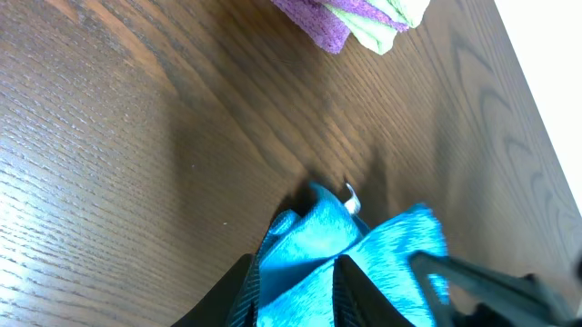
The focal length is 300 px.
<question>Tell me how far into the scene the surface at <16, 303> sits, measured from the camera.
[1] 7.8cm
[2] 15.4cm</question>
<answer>2</answer>
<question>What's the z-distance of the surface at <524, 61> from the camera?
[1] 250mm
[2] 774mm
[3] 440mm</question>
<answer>3</answer>
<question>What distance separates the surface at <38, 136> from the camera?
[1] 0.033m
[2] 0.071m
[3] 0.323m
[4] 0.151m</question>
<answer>4</answer>
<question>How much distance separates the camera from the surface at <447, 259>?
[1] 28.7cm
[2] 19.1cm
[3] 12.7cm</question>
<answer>2</answer>
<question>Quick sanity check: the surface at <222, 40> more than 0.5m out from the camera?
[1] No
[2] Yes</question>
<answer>1</answer>
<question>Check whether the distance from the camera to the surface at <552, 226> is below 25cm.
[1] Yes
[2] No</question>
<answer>2</answer>
